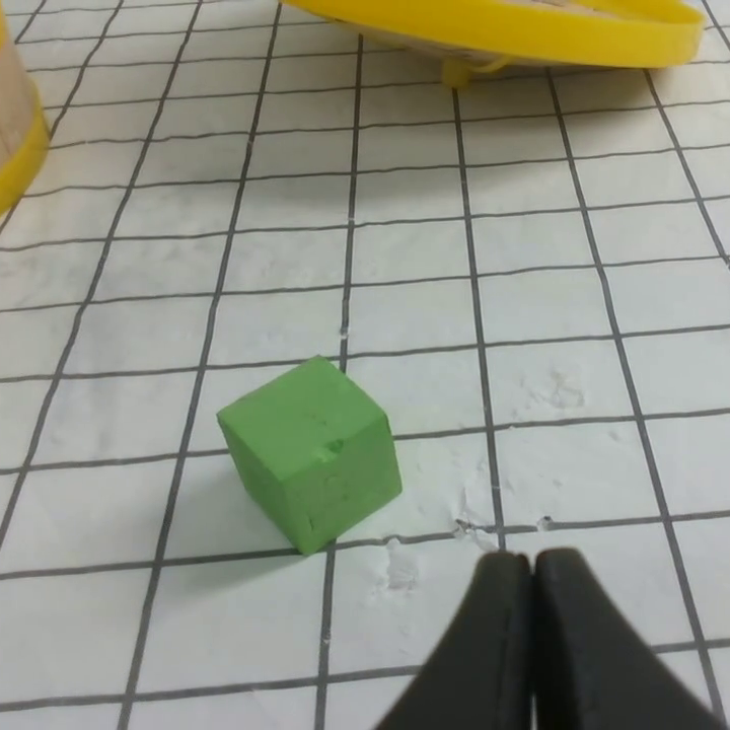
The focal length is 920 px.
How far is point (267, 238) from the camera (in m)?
0.382
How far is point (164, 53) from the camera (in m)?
0.516
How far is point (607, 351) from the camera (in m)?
0.322
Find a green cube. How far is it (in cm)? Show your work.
Pixel: (306, 429)
Edge pixels: (269, 382), (360, 519)
Size in the image = √((360 − 269)² + (519 − 382)²) = 164 px
True size ≈ 4.7 cm
Distance = focal length × true size ÷ size in the image = 920 × 4.7 ÷ 164 = 26.4 cm
